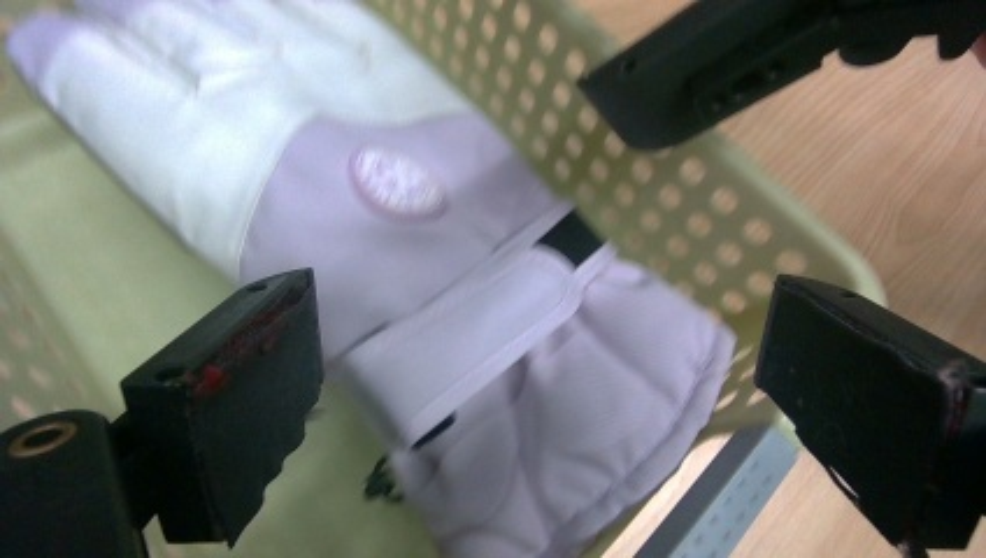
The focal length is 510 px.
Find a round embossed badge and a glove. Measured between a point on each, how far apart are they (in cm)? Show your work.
Round embossed badge: pixel (398, 187), depth ~ 14.7 cm
Glove: pixel (266, 115), depth ~ 14.8 cm
Offset in the image plane ~ 4.5 cm
Depth offset = 14.8 - 14.7 = 0.1 cm
Total distance = sqrt(offset in the image plane**2 + depth offset**2) = sqrt(4.5**2 + 0.1**2) = 4.5 cm
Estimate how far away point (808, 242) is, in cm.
15.9
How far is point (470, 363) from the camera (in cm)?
12.8
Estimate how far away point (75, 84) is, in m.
0.150
